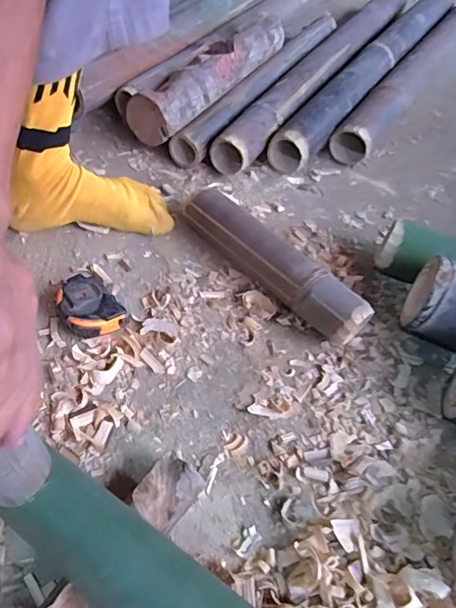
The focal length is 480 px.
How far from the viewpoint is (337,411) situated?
19.67 inches

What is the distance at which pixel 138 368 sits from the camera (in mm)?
491

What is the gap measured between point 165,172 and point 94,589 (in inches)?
20.95

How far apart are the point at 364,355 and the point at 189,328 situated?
0.631 feet

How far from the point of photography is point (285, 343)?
0.543m

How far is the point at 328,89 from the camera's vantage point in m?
0.755

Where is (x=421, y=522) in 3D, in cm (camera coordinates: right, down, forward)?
(16.5, 19.2, 44.2)

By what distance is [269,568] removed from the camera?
39.7 cm

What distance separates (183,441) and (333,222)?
369 mm

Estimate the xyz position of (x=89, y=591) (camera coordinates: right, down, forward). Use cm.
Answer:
(-9.5, 19.5, 30.5)

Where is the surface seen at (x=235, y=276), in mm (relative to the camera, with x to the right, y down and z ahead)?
(5, -31, 585)

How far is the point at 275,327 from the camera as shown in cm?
54.9

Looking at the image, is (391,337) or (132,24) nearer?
(132,24)

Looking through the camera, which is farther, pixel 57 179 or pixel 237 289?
pixel 237 289

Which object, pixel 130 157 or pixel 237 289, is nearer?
pixel 237 289

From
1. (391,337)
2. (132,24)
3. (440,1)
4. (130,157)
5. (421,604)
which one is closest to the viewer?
(421,604)

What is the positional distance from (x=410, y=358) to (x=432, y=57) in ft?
2.068

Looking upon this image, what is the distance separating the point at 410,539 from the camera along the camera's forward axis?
431mm

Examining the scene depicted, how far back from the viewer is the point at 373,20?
920mm

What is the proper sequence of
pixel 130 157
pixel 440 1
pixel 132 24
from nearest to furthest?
pixel 132 24, pixel 130 157, pixel 440 1

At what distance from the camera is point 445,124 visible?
859mm

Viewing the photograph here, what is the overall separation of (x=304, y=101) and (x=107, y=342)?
0.473 metres

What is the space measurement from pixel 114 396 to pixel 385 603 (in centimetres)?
28.5
